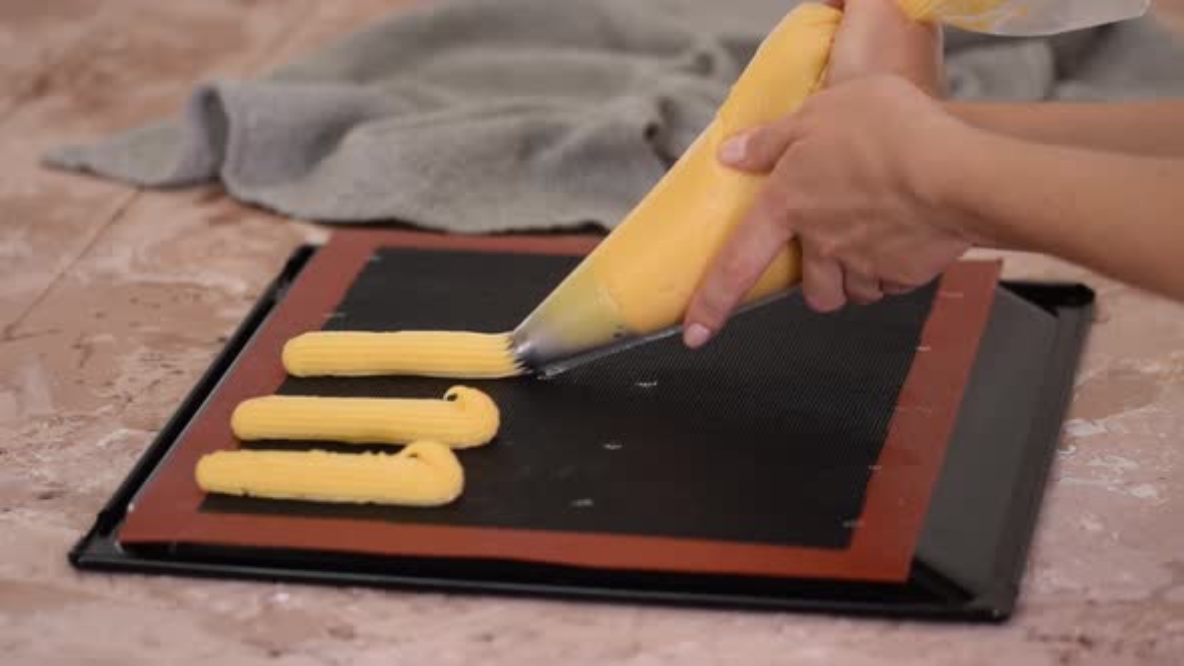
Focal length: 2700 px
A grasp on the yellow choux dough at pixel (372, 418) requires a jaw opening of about 0.02 m.
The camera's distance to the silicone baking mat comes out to 1.40 m.
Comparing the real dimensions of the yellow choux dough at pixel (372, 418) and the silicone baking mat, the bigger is the silicone baking mat.
